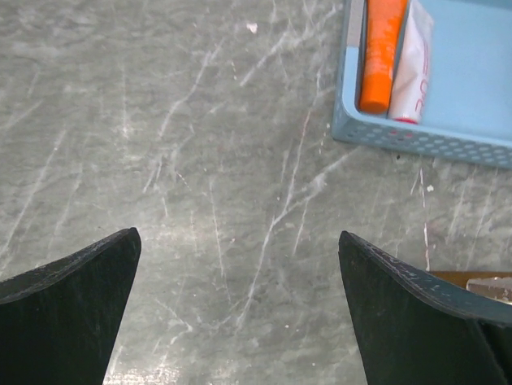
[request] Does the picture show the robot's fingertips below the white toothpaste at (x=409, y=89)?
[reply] Yes.
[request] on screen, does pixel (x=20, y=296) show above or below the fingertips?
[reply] In the photo, pixel (x=20, y=296) is below the fingertips.
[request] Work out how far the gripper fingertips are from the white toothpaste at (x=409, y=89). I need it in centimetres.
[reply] The separation between the fingertips and the white toothpaste at (x=409, y=89) measures 29.0 cm.
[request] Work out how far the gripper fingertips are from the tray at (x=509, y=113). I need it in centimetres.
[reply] The separation between the fingertips and the tray at (x=509, y=113) measures 39.8 cm.
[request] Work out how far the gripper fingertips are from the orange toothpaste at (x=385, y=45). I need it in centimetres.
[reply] The separation between the fingertips and the orange toothpaste at (x=385, y=45) measures 31.4 cm.
